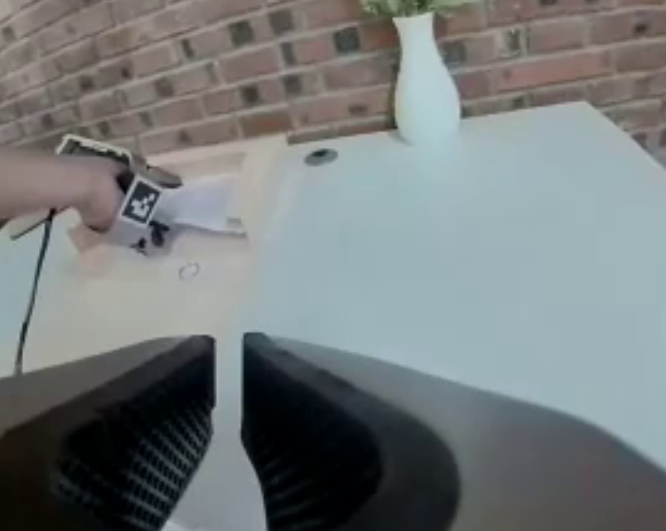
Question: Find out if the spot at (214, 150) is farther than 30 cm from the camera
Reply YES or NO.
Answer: YES

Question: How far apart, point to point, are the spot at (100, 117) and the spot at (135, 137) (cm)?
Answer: My estimate is 10.9 cm.

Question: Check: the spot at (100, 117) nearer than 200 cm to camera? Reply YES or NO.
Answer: YES

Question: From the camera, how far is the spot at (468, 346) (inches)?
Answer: 15.3 in or so.

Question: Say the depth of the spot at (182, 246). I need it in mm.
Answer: Roughly 565 mm from the viewpoint.

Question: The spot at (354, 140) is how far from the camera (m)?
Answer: Estimated at 0.734 m.

